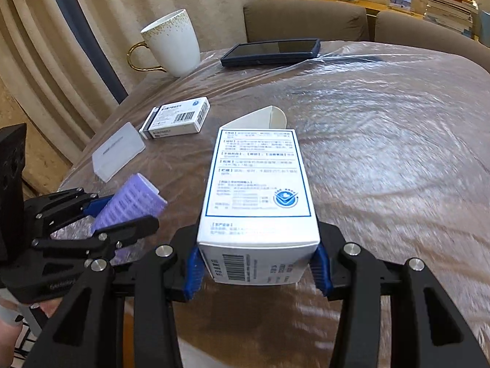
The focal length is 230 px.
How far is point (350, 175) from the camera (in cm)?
17.9
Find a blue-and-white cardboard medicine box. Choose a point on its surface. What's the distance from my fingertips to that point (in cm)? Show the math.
Where the fingertips would meet: at (260, 216), depth: about 12.9 cm
Blue-and-white cardboard medicine box: at (256, 193), depth: about 10.0 cm
Ahead = object depth - fingertip depth = 10.0 - 12.9 = -2.9 cm
Right of the fingertips: about -0.2 cm
Down from the fingertips: about -1.9 cm
Distance = sqrt(ahead^2 + right^2 + down^2) = sqrt((-2.9)^2 + (-0.2)^2 + (-1.9)^2) = 3.5 cm
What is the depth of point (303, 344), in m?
0.106
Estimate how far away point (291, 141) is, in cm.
12.3
